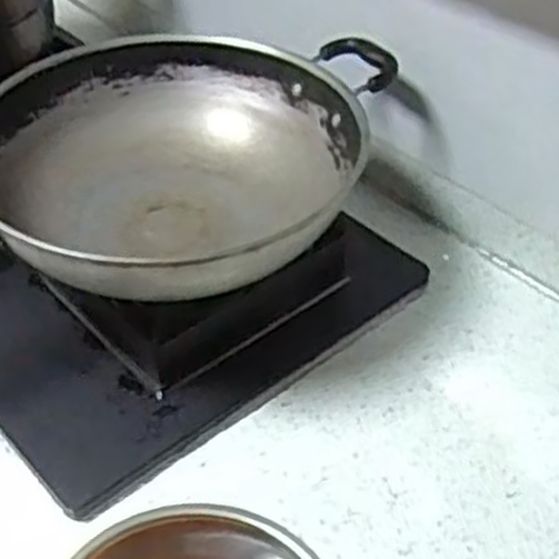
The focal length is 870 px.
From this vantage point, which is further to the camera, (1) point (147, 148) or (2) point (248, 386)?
(1) point (147, 148)

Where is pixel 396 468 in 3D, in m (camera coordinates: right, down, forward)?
(0.097, 0.158, 0.727)

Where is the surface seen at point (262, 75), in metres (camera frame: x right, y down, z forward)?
(-0.017, -0.202, 0.884)

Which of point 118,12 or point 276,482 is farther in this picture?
point 118,12

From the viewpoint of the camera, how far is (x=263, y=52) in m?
0.887

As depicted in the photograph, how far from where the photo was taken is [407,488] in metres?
0.712

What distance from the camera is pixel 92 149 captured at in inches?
34.18

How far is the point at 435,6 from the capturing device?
856mm

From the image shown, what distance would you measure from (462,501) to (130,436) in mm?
281

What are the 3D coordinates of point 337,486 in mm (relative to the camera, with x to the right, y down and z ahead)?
(48, 171, 717)

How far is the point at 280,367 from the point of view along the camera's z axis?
807 mm

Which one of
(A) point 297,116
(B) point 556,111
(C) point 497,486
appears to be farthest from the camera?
(A) point 297,116

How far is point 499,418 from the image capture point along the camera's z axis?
76.4 cm

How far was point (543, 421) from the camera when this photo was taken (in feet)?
2.497

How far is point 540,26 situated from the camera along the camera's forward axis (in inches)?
29.53

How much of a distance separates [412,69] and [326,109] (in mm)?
105

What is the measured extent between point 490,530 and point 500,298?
0.859 ft

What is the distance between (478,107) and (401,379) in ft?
0.879

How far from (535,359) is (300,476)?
0.250 meters

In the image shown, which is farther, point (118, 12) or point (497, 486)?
point (118, 12)

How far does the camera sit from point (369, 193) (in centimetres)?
96.8

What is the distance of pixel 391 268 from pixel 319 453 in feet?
0.736

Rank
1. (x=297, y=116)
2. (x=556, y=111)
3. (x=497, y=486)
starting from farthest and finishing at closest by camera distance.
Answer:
(x=297, y=116)
(x=556, y=111)
(x=497, y=486)
